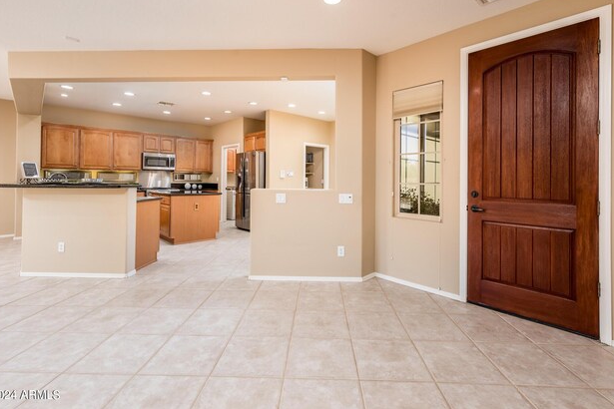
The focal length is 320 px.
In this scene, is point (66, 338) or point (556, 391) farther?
point (66, 338)

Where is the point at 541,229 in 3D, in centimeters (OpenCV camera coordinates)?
(188, 20, 253)

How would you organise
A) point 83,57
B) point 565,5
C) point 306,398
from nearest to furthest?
point 306,398, point 565,5, point 83,57

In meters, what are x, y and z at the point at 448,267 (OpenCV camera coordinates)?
(1.41, 0.63, 3.14)

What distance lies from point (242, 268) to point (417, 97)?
9.66 feet

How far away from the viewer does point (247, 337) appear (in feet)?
7.41

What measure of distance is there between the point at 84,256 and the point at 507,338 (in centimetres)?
427

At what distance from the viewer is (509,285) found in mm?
2731

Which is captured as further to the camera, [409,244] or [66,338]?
[409,244]

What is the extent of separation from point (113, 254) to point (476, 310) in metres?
3.87

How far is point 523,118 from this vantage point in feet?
8.56

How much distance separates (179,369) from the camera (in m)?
1.86

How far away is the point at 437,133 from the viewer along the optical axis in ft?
10.7

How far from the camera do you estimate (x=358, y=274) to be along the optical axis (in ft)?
11.8

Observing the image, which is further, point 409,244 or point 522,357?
point 409,244

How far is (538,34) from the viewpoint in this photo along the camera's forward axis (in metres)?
2.52

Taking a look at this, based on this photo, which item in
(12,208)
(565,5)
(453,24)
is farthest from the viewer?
(12,208)

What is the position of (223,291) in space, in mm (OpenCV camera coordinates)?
(-860, 896, 3253)

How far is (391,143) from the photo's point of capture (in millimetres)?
3579

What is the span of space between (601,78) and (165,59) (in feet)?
13.2

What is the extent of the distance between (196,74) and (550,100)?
3.43 meters

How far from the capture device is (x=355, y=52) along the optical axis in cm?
350

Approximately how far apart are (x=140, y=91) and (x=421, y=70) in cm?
471
